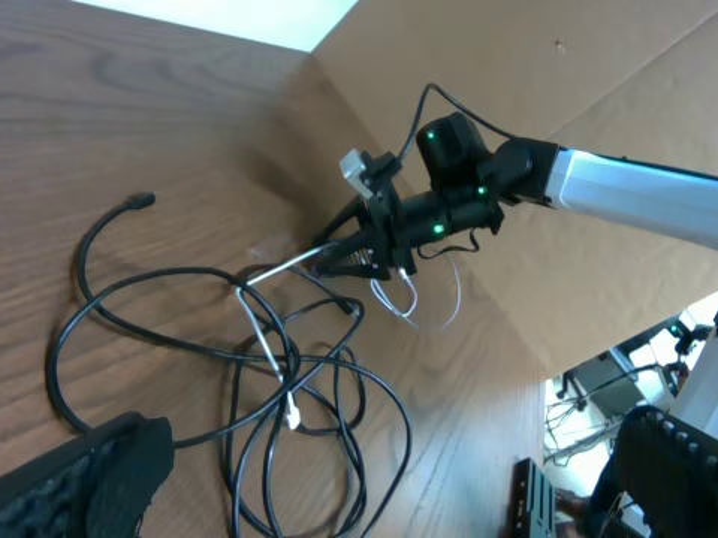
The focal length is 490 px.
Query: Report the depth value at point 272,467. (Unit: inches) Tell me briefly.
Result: 14.6 inches, roughly.
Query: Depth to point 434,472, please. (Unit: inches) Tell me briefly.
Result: It's roughly 20.1 inches from the lens.
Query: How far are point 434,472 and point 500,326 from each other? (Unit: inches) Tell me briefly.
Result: roughly 18.4 inches
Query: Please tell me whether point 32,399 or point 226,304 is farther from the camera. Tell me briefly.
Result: Point 226,304 lies farther out.
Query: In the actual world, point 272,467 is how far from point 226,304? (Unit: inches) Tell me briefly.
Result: I'd say 5.6 inches.
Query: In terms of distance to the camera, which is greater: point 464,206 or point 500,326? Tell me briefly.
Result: Point 500,326, I'd say.
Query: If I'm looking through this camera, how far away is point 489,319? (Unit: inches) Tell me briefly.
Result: It's about 35.5 inches away.
